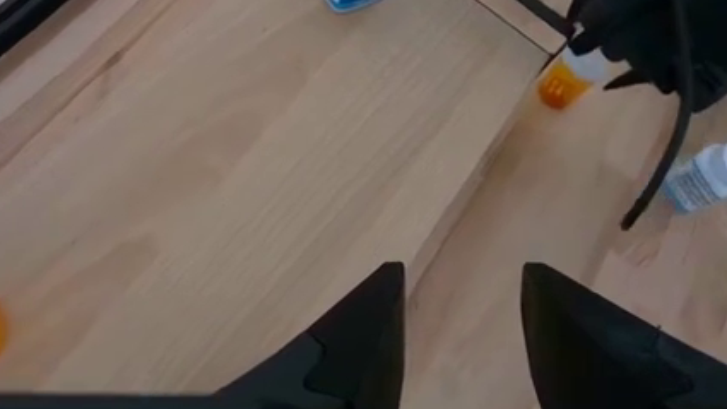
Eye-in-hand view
Give me the depth of the surface at (77, 197). (Unit: mm)

309 mm

Depth estimate for the surface at (697, 370), please. (Unit: mm)

61 mm

How far from the camera would you say the surface at (428, 170) is (mm)?

344 mm

